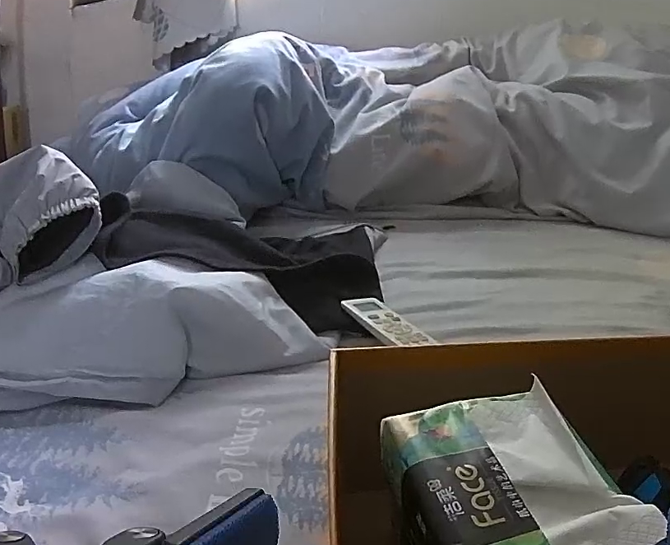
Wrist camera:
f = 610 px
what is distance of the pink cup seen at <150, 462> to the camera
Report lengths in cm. I don't see the pink cup anywhere in the frame.
